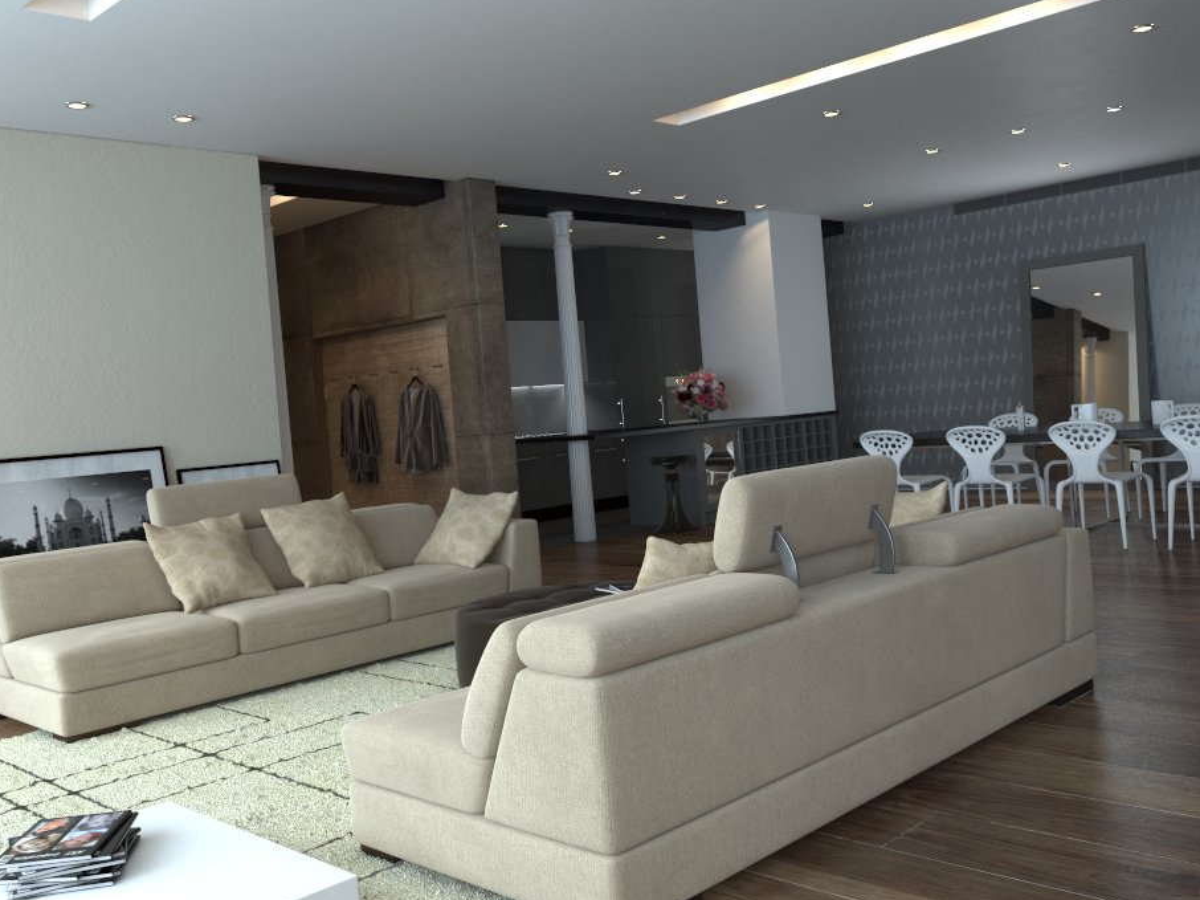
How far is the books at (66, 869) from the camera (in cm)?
273.9
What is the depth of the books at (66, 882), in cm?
273.4
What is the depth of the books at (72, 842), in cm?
273.8
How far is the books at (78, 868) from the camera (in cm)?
273.4
